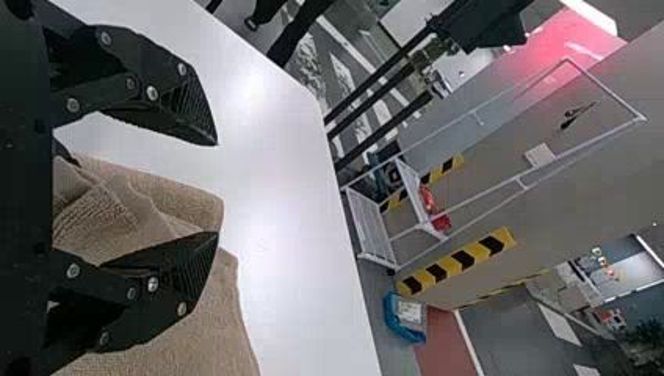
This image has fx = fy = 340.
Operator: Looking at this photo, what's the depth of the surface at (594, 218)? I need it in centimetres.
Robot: 190.9 centimetres.
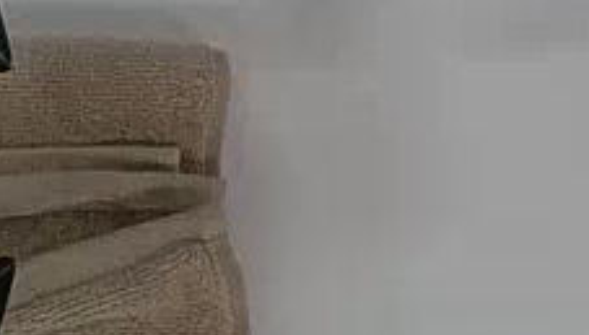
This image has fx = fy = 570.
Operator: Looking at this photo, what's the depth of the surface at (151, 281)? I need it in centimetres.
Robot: 22.2 centimetres.
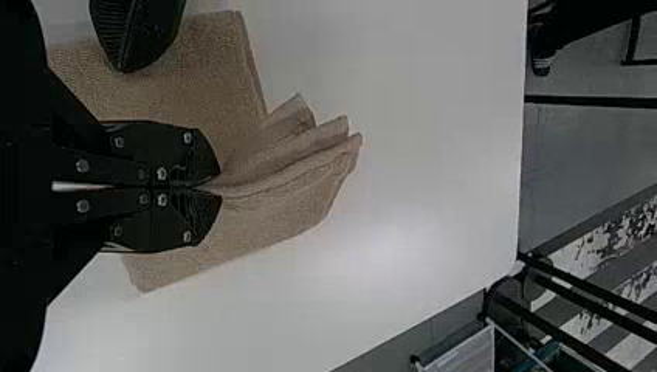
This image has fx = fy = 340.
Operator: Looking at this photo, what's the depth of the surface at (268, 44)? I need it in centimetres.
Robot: 34.1 centimetres.
